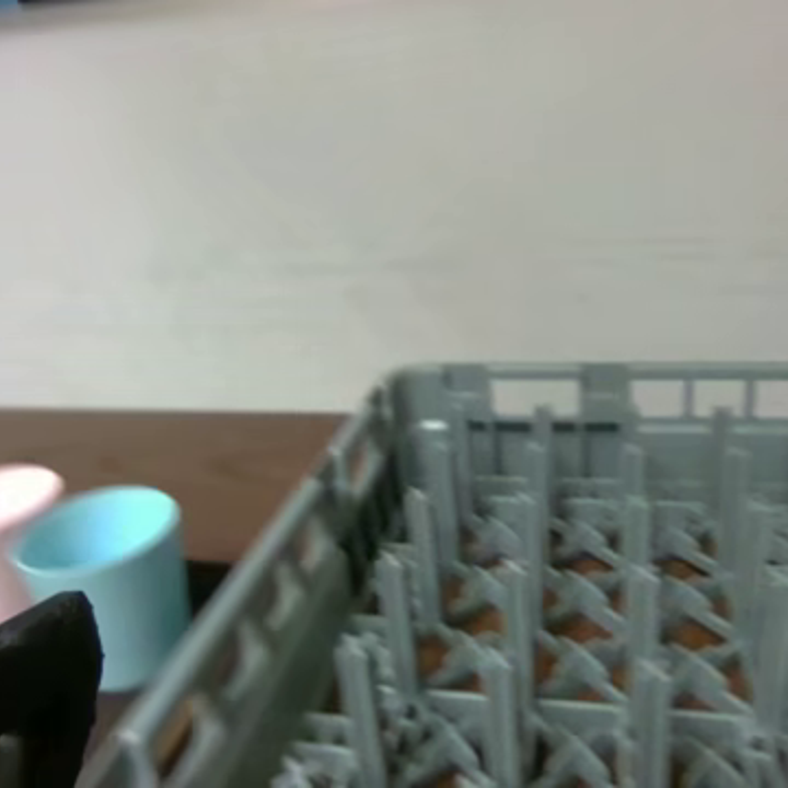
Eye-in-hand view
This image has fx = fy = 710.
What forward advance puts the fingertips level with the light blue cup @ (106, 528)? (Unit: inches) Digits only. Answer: 9.5
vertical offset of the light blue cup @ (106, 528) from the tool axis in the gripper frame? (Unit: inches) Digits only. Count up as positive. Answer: -6.0
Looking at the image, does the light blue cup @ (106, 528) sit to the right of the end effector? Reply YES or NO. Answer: NO
